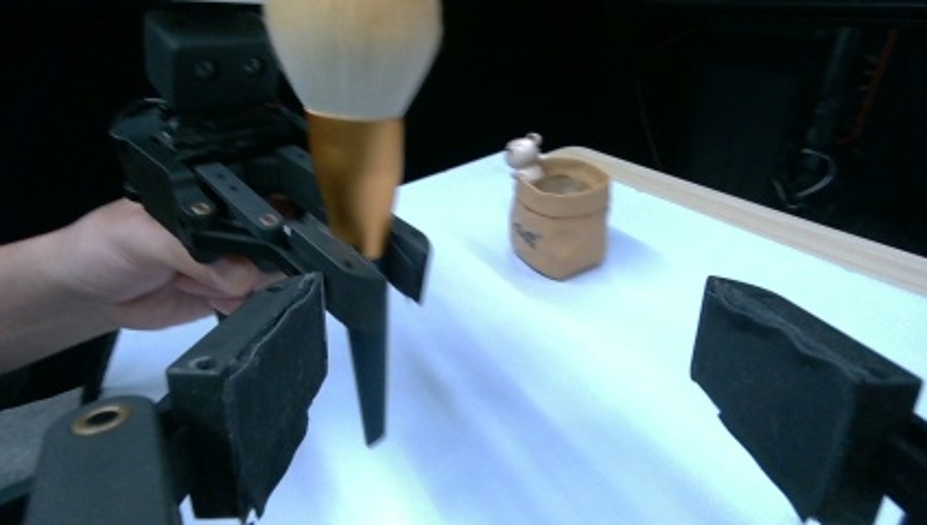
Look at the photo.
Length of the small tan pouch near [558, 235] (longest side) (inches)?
4 in

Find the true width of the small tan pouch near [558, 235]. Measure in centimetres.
7 cm

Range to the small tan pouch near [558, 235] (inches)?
14 in

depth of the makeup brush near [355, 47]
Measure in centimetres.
11 cm

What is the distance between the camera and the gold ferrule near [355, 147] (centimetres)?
14 cm

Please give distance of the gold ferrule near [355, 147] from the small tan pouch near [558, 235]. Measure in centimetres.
25 cm

